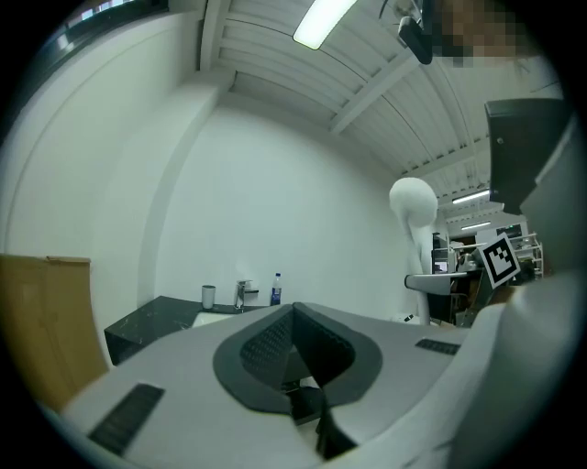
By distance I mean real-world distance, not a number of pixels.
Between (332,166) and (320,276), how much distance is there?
50.60 inches

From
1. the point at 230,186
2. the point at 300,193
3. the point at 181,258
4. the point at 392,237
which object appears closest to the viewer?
the point at 181,258

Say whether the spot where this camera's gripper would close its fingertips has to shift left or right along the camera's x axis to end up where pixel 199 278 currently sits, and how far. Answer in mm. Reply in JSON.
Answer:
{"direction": "left", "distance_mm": 659}

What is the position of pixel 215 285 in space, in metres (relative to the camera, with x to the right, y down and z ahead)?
(-0.552, 0.357, 0.858)

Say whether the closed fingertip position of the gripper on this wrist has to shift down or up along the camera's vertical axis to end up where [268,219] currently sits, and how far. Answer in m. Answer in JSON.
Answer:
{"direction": "up", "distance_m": 0.175}

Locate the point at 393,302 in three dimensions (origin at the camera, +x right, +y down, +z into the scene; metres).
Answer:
(1.495, 1.041, 1.712)

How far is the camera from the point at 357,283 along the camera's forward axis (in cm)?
142.2

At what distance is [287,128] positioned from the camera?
53.97 inches

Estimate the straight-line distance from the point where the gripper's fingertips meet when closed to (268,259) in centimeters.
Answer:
97.7

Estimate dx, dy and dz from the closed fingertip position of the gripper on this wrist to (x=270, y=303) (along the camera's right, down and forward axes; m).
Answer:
(-0.195, 0.485, 0.886)

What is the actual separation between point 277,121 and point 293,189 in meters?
0.903

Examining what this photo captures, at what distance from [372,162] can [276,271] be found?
238.7 centimetres

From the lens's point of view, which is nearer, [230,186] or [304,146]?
[230,186]

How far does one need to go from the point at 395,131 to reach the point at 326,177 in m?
1.746

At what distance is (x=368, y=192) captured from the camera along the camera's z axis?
1.798 meters

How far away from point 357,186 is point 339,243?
2.882 feet

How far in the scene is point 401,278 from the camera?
6.214ft

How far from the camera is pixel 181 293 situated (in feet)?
2.451

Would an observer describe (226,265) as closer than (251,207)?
Yes

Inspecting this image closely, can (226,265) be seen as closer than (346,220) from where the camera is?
Yes

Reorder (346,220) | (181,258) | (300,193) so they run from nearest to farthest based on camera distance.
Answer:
(181,258) < (300,193) < (346,220)

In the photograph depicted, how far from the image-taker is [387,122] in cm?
157.7

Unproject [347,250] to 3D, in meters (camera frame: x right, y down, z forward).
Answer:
(0.567, 0.175, 1.426)

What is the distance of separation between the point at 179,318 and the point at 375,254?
200.3 centimetres

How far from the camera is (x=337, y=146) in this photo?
1.695 metres

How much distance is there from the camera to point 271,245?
1085 millimetres

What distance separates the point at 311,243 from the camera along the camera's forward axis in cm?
124.4
